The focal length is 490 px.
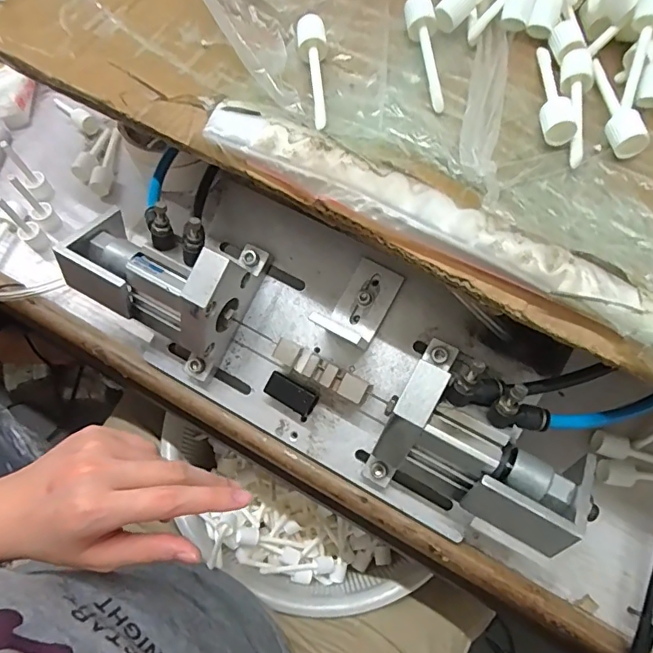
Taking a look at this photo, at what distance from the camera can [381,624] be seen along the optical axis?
0.470m

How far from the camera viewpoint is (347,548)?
0.552 meters

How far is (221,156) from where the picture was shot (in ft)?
0.997

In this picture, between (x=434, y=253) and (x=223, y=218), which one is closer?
(x=434, y=253)

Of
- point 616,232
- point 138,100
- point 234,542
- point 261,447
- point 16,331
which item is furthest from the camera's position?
point 16,331

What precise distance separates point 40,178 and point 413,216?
38.1 cm

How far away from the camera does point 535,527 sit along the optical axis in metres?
0.276

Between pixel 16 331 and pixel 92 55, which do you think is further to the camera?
pixel 16 331

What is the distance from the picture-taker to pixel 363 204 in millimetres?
266

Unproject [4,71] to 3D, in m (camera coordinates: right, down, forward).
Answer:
(-0.315, -0.248, 0.490)

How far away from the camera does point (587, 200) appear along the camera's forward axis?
29.0 centimetres

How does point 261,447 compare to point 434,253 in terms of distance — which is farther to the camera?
point 261,447

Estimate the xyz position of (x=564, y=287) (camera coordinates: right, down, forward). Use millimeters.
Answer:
(120, -19, 246)

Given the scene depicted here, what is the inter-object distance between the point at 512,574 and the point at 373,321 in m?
0.204

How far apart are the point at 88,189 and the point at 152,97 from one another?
19.3cm

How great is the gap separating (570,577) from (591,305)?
0.703 ft

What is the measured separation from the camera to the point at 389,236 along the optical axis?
270mm

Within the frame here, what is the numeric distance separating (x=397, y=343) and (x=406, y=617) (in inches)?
12.16

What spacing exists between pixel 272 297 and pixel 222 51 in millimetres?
170

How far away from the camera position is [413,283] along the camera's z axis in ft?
1.164

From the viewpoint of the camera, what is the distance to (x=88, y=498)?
9.92 inches

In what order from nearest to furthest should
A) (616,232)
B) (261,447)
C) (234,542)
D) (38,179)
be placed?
(616,232) → (261,447) → (38,179) → (234,542)

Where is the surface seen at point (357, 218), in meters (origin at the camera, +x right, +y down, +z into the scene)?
(0.017, -0.059, 0.272)
